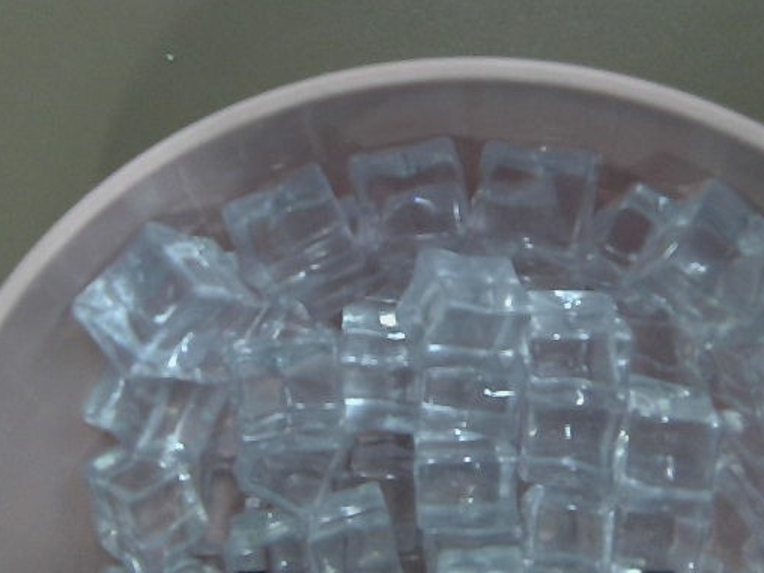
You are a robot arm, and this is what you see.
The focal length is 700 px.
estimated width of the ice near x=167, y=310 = 3.3 cm
